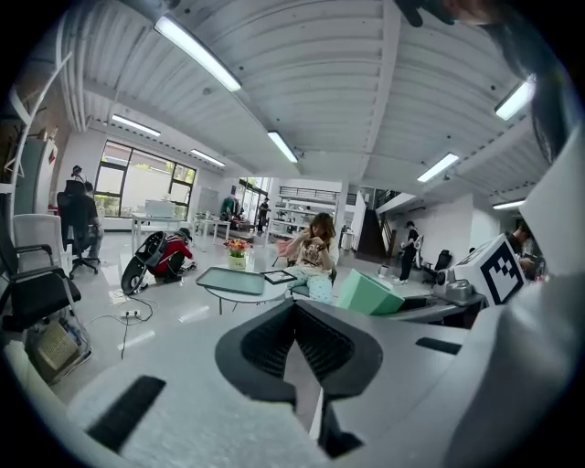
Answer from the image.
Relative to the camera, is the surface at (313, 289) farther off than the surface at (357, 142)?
No.
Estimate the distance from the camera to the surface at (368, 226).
18.2 ft.
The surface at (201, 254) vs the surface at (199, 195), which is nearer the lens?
The surface at (201, 254).
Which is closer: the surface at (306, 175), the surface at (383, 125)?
The surface at (383, 125).
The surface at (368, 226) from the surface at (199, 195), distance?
22.5 ft.
